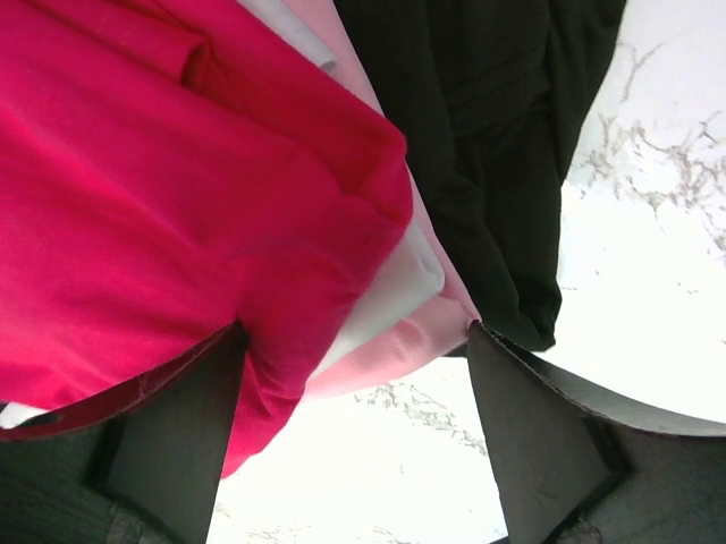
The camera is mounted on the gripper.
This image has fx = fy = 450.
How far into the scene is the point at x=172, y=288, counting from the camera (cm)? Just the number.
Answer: 13.7
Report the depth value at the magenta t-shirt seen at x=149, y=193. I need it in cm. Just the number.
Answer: 12.4
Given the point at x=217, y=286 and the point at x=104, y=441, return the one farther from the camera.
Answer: point at x=217, y=286
